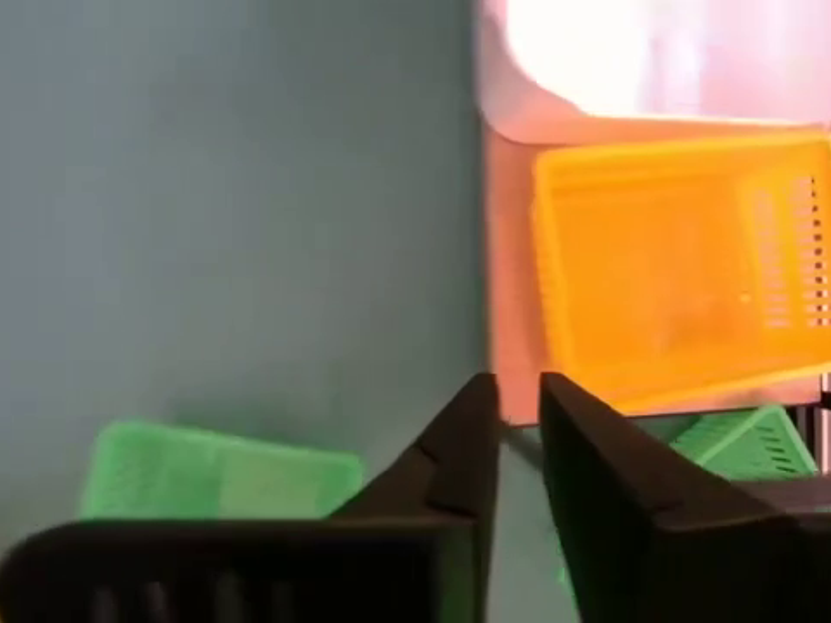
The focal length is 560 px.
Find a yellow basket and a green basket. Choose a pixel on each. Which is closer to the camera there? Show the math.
Yellow basket: pixel (695, 248), depth ≈ 32.3 cm
Green basket: pixel (172, 473), depth ≈ 28.7 cm
Depths: 28.7 < 32.3
Closer: green basket
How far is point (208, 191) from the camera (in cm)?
29.5
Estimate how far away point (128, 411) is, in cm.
28.6
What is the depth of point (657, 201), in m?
0.318
